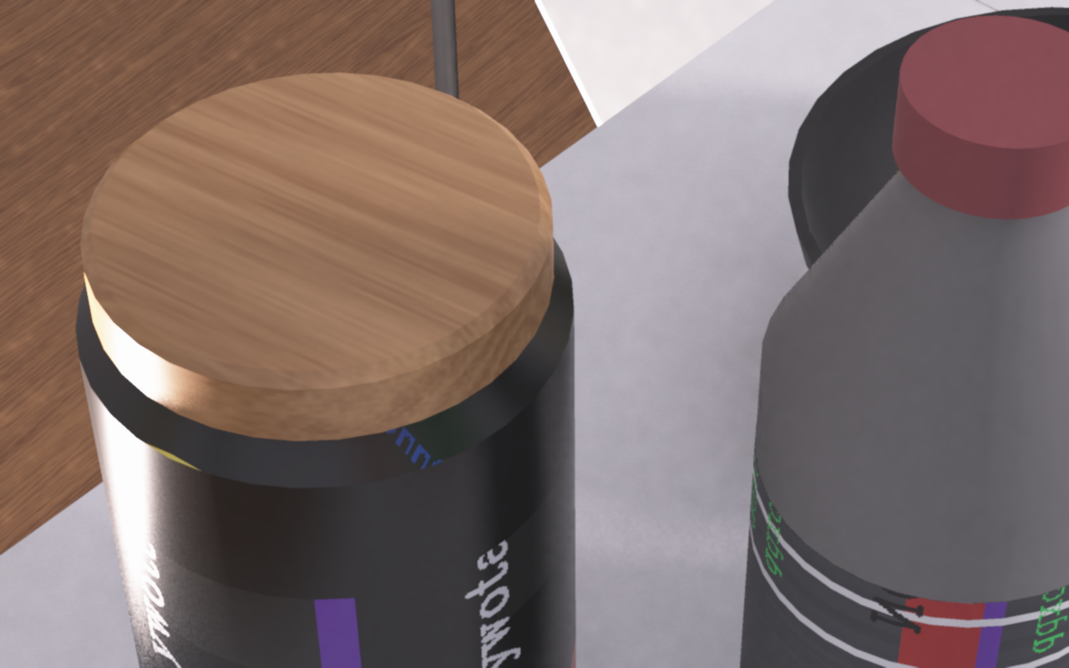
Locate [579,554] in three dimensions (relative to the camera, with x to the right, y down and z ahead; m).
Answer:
(0.010, 0.047, 0.549)

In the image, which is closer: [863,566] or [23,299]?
[863,566]

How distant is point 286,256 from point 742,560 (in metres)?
0.182

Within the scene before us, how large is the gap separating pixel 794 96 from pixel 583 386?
0.388 feet

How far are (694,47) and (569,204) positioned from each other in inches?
10.74

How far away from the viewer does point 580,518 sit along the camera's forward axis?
556 mm

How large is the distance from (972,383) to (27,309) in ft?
7.454

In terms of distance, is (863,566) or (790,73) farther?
(790,73)

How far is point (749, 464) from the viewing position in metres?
0.567

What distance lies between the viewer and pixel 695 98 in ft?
2.163

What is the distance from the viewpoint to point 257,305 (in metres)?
0.389

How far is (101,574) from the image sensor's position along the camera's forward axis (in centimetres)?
54.7

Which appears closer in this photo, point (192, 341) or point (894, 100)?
point (192, 341)

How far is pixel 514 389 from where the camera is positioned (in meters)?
0.400

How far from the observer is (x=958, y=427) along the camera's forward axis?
1.229 feet

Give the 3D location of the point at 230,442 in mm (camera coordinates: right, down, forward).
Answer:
(-47, 17, 391)

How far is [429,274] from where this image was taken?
393 mm

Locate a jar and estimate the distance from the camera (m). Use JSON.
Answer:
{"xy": [334, 383], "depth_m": 0.379}
